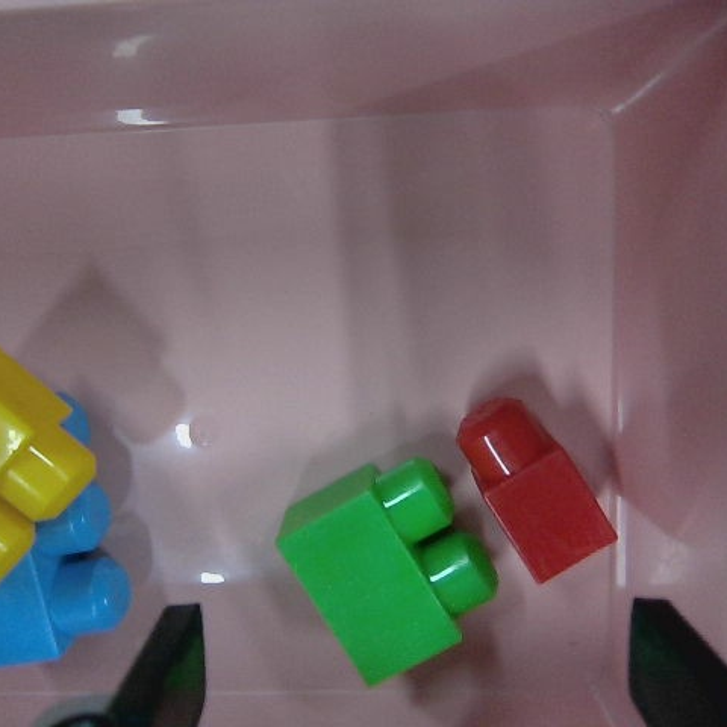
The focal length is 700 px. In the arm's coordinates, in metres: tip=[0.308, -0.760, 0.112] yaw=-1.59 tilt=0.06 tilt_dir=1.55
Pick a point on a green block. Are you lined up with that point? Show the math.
Green block: pixel (390, 576)
Where the gripper would land: (412, 519)
Error right in the image ~ -0.008 m
Error up in the image ~ -0.019 m
Image right, in the arm's axes = (cos(yaw), sin(yaw)) = (cos(-1.59), sin(-1.59)) = (-0.019, -1.000)
Image up, in the arm's axes = (-sin(yaw), cos(yaw)) = (1.000, -0.019)
Move = error right * image right + error up * image up = -0.008 * (-0.019, -1.000) + (-0.019) * (1.000, -0.019) = (-0.019, 0.008) m
Goal = tip + move = (0.308, -0.760) + (-0.019, 0.008) = (0.289, -0.752) m
Length of the move = sqrt((-0.019)**2 + 0.008**2) = 0.021 m
Lined up (within 0.02 m)? 0.021 >= 0.02, so no
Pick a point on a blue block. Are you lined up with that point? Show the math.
Blue block: pixel (62, 594)
Where the gripper would land: (412, 519)
Error right in the image ~ -0.121 m
Error up in the image ~ -0.027 m
Image right, in the arm's axes = (cos(yaw), sin(yaw)) = (cos(-1.59), sin(-1.59)) = (-0.019, -1.000)
Image up, in the arm's axes = (-sin(yaw), cos(yaw)) = (1.000, -0.019)
Move = error right * image right + error up * image up = -0.121 * (-0.019, -1.000) + (-0.027) * (1.000, -0.019) = (-0.025, 0.122) m
Goal = tip + move = (0.308, -0.760) + (-0.025, 0.122) = (0.283, -0.638) m
Length of the move = sqrt((-0.025)**2 + 0.122**2) = 0.125 m
Lined up (within 0.02 m)? 0.125 >= 0.02, so no
